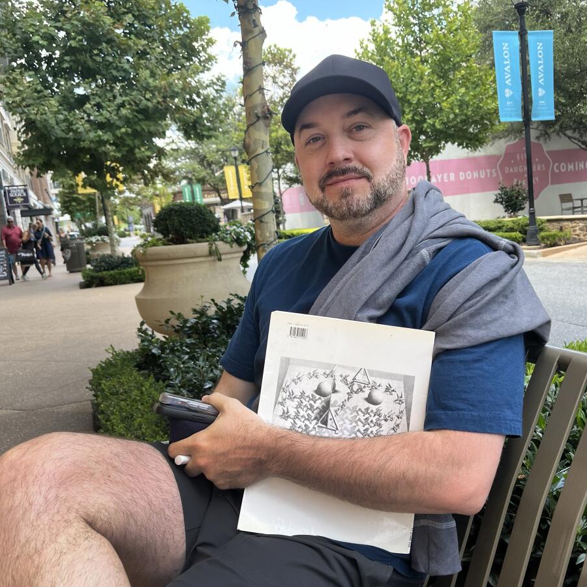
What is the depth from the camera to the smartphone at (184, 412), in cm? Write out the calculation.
Edge pixels: (154, 410), (216, 417)
Real size across the line of sight ≈ 17.3 cm
Size in the image = √((216 − 154)² + (417 − 410)²) = 62 px
Focal length ≈ 580 px
Distance from the camera = focal length × real size / size in the image = 580 × 17.3 / 62 = 161.8 cm
